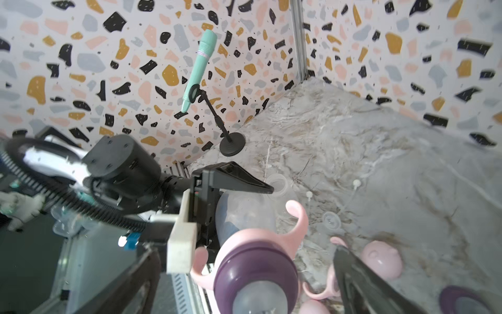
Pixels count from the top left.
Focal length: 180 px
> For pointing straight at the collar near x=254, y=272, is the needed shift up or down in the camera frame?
Down
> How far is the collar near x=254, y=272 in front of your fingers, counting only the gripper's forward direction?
0.4 in
